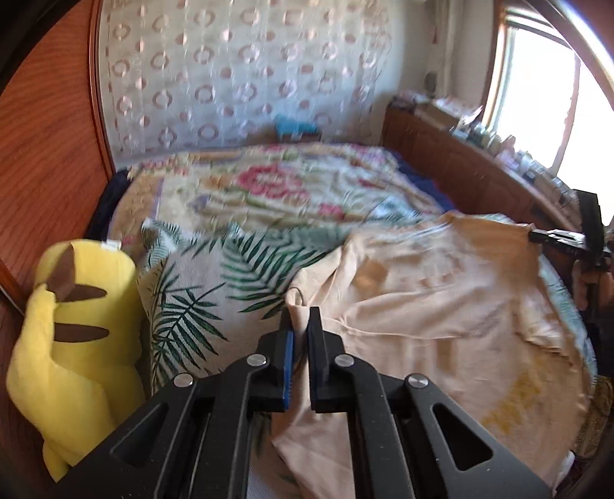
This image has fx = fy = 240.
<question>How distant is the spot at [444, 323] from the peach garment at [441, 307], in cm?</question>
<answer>1.8 cm</answer>
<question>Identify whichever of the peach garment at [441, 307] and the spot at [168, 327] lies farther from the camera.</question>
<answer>the peach garment at [441, 307]</answer>
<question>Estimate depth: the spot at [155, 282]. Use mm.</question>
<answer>206 mm</answer>
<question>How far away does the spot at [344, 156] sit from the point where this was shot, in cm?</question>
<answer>107.7 cm</answer>
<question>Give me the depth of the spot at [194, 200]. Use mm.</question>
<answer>704 mm</answer>
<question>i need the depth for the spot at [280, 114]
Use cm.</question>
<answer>149.3 cm</answer>
